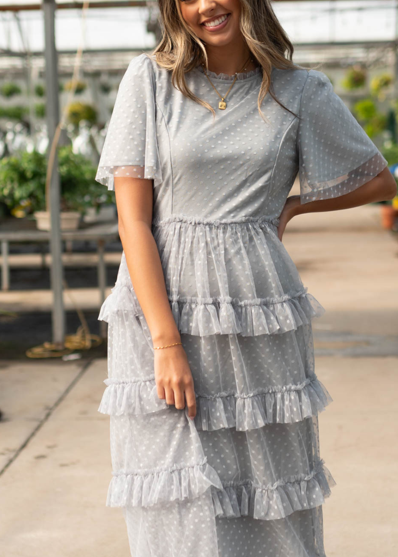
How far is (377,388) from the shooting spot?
4095 mm

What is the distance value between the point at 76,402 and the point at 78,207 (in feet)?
5.70

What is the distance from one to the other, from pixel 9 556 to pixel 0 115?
61.0ft

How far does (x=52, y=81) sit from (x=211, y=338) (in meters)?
3.61

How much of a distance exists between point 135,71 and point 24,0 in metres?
13.9

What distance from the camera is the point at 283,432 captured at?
62.7 inches

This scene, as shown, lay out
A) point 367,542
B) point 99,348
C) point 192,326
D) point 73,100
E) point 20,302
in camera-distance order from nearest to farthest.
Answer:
point 192,326
point 367,542
point 99,348
point 20,302
point 73,100

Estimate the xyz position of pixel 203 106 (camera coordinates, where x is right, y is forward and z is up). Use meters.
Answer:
(0.01, 1.54, 0.33)

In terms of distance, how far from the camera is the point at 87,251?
9.49m

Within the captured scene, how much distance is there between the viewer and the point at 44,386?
4.27 meters

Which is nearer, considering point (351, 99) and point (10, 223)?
point (10, 223)

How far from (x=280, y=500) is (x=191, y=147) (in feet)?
2.28

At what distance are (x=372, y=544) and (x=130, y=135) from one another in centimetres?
160

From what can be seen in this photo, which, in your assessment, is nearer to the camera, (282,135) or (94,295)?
(282,135)

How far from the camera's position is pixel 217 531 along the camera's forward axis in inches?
60.0

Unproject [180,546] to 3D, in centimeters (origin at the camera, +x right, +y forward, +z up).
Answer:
(-3, 152, -50)

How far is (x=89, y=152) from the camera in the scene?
10.3 metres

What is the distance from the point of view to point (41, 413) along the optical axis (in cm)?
384

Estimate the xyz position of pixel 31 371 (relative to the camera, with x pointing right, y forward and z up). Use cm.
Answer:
(-95, 459, -53)

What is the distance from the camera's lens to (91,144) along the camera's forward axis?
1004 centimetres

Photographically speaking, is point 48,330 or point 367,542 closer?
point 367,542

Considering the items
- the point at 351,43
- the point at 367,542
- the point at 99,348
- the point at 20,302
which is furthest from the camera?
the point at 351,43

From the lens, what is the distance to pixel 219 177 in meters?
1.54
